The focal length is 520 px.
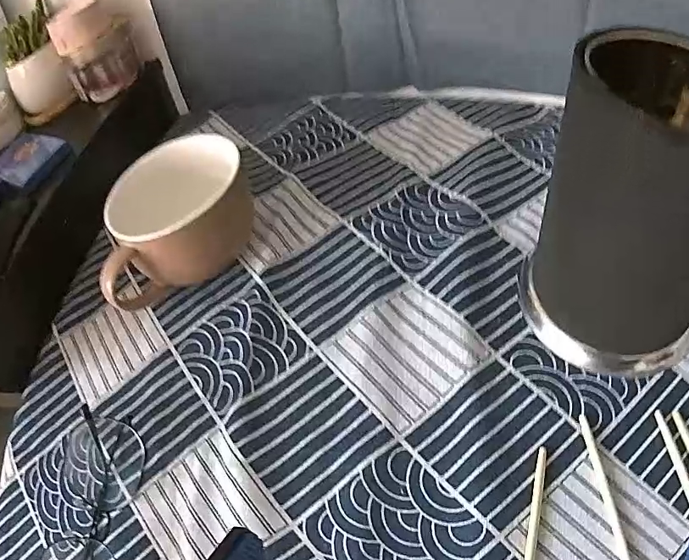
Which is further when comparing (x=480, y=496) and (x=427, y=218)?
(x=427, y=218)

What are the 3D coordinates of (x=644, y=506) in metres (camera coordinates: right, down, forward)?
(0.150, 0.113, 0.215)

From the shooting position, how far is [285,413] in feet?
0.94

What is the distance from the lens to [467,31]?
0.41m

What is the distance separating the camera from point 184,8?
1.420 ft

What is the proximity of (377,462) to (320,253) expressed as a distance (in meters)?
0.15

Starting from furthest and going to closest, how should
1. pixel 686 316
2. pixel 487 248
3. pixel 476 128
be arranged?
pixel 476 128 → pixel 487 248 → pixel 686 316

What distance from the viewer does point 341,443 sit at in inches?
10.60

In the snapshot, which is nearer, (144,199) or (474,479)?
(474,479)

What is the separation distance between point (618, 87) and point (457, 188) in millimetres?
165

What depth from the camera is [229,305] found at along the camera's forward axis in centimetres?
34.3

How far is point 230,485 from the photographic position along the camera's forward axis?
0.26m

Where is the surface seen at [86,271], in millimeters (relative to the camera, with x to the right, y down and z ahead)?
(-213, -17, 394)

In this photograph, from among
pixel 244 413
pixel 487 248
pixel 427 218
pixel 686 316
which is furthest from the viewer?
pixel 427 218

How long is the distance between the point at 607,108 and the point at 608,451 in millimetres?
176

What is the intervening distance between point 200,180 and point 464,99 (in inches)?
9.62

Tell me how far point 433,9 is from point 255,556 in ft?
1.39

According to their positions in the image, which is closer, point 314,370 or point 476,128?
point 314,370

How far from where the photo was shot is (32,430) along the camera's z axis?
0.31 meters

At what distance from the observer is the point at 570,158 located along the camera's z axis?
0.21 metres

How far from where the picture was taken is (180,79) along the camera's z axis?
0.50 metres

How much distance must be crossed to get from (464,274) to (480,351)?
0.181 feet

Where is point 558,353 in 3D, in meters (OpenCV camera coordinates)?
(0.122, 0.040, 0.278)
